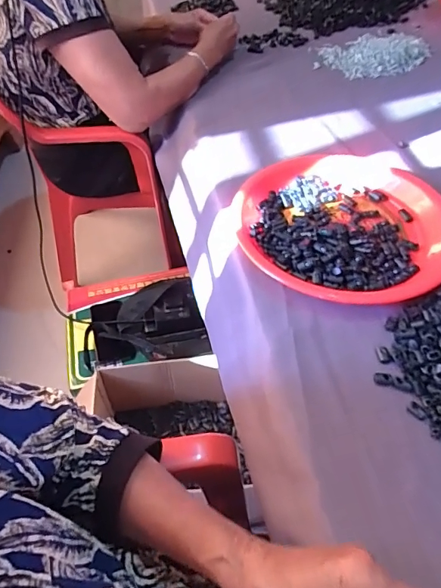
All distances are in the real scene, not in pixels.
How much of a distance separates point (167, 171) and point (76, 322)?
42.4 centimetres

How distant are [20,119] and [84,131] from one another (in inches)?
5.56

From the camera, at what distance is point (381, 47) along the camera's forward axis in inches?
35.27

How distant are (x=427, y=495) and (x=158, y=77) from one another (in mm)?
737

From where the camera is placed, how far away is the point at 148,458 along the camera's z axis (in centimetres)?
36.1

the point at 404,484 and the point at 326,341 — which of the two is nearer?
the point at 404,484

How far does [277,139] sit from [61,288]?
2.555 ft

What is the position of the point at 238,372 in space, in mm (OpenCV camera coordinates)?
(16, 82, 491)

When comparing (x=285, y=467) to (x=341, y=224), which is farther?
(x=341, y=224)

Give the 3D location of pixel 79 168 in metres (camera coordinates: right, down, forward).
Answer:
(-0.292, -0.262, 0.852)

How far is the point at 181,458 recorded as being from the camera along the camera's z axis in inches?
17.00

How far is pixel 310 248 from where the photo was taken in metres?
0.53

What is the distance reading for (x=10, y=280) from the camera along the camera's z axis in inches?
49.50

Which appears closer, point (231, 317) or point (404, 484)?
point (404, 484)

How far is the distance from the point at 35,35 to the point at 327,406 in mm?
714

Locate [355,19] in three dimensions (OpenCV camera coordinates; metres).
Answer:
(0.309, -0.645, 1.012)

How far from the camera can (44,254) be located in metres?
1.14

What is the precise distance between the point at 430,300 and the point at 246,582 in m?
0.34

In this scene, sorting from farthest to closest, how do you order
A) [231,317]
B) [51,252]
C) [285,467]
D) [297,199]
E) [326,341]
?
[51,252] > [297,199] > [231,317] > [326,341] > [285,467]

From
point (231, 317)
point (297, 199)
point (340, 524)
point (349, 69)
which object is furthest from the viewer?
point (349, 69)

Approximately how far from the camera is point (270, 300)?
49.7 cm

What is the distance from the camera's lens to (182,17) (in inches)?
38.32

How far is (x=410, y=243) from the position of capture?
1.808 feet
